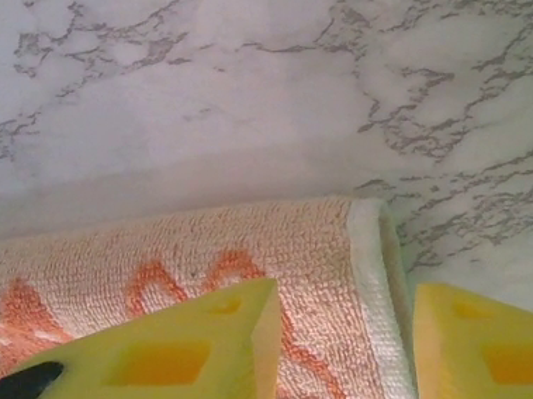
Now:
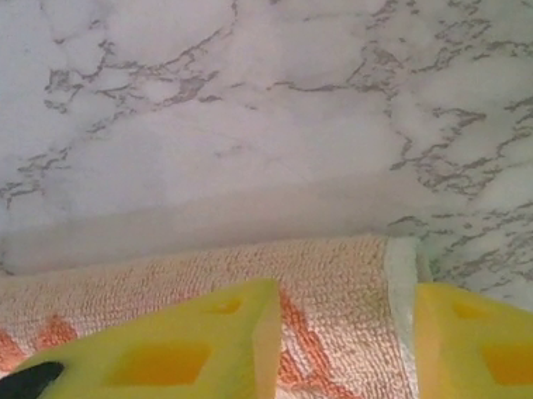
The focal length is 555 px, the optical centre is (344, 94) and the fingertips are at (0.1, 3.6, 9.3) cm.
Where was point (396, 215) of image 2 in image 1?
[363, 178]
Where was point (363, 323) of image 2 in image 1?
[324, 283]
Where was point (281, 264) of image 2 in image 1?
[245, 225]
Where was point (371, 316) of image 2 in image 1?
[333, 276]
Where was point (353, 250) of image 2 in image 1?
[317, 210]
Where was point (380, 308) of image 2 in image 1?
[341, 267]
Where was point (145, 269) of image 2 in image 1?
[109, 232]
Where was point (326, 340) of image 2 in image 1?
[288, 300]
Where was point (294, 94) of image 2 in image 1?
[262, 55]
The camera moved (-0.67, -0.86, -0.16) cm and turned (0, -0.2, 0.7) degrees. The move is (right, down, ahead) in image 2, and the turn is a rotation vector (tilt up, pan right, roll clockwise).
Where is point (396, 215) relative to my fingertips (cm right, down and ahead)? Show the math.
Same point in image 1: (363, 178)
Lens distortion: small
With the camera's turn undone = (363, 178) rotated by (0, 0.2, -0.7) degrees = (366, 178)
Shift in y = 178 - 215 = -37 px
Pixels from centre = 178 - 94 = 84 px
Depth = (focal length * move down - pixels from centre * move ahead) / shift = (555 * (-0.86) - 84 * (-0.16)) / (-37) = (-477.3 - (-13.44)) / (-37) = -463.86 / (-37) = 12.5 cm
Right of the camera = (x - centre x) * depth / focal length = (396 - 344) * 12.5 / 555 = 1.2 cm
Down from the camera = (y - centre y) * depth / focal length = (215 - 94) * 12.5 / 555 = 2.7 cm
Offset = (right, down, depth) - fingertips = (1.2, 2.7, 12.5) - (0.1, 3.6, 9.3) = (1.1, -0.9, 3.2) cm
Between the fingers? no
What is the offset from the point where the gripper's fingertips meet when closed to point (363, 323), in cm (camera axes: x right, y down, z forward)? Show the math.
Same point in image 1: (324, 283)
Lens distortion: small
With the camera's turn undone = (324, 283) rotated by (0, 0.2, -0.7) degrees = (328, 283)
Shift in y = 283 - 323 = -40 px
Pixels from centre = 283 - 94 = 189 px
Depth = (focal length * move down - pixels from centre * move ahead) / shift = (555 * (-0.86) - 189 * (-0.16)) / (-40) = (-477.3 - (-30.24)) / (-40) = -447.06 / (-40) = 11.2 cm
Right of the camera = (x - centre x) * depth / focal length = (363 - 344) * 11.2 / 555 = 0.4 cm
Down from the camera = (y - centre y) * depth / focal length = (323 - 94) * 11.2 / 555 = 4.6 cm
Offset = (right, down, depth) - fingertips = (0.4, 4.6, 11.2) - (0.1, 3.6, 9.3) = (0.3, 1.0, 1.9) cm
Between the fingers? maybe
